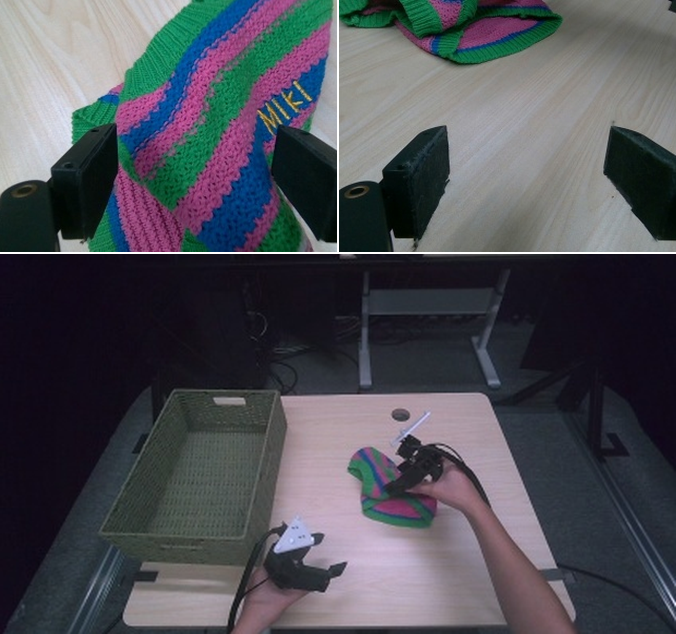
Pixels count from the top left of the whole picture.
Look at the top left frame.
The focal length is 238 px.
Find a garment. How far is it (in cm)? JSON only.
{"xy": [225, 109], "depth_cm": 9.0}
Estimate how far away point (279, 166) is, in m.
0.09
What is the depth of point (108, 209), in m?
0.14
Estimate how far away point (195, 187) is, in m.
0.08
